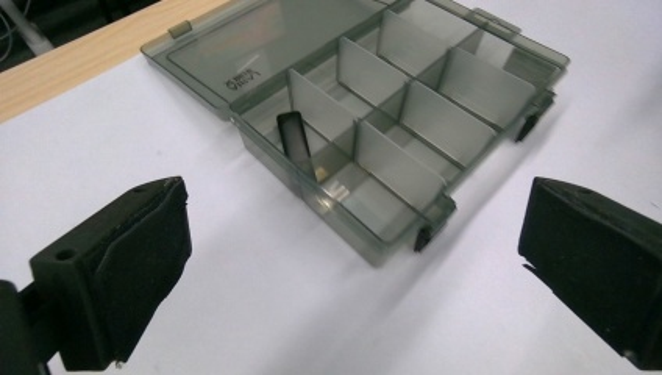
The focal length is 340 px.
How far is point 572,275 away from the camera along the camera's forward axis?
77 millimetres

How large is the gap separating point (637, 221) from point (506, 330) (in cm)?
13.2

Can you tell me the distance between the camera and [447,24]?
0.888 feet

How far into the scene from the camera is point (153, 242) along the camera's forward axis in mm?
75

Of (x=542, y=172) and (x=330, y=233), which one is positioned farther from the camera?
(x=542, y=172)

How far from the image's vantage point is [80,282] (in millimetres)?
57

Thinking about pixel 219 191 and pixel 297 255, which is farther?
pixel 219 191

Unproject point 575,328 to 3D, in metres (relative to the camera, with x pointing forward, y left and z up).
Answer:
(0.178, -0.130, -0.075)

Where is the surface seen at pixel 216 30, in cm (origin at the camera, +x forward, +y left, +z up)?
(30.2, 10.3, 14.1)

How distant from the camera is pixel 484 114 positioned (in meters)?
0.245

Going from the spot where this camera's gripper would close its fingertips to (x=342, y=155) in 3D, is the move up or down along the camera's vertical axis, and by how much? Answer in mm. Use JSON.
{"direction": "up", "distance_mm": 28}

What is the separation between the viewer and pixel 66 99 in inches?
10.36

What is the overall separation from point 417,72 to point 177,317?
0.232m

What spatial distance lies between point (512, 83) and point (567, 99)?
3.48 inches

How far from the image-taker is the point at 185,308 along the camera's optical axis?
182 millimetres

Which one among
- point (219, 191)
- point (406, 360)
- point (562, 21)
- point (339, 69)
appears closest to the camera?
point (406, 360)

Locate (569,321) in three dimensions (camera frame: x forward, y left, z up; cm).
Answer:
(18.0, -12.8, -7.1)

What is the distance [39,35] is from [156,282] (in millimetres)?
1718

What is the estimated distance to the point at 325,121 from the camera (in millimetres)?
224

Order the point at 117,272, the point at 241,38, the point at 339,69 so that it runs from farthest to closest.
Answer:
the point at 241,38 → the point at 339,69 → the point at 117,272

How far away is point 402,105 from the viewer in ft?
0.748

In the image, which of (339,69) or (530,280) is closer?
(530,280)

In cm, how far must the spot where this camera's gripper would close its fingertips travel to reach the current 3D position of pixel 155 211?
6.2

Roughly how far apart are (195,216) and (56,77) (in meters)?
0.215

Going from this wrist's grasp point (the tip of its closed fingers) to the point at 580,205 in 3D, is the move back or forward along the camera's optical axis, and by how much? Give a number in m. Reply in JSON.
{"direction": "back", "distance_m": 0.039}

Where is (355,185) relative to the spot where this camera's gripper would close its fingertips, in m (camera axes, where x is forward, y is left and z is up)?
(0.109, -0.006, 0.009)

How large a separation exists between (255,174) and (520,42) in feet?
0.693
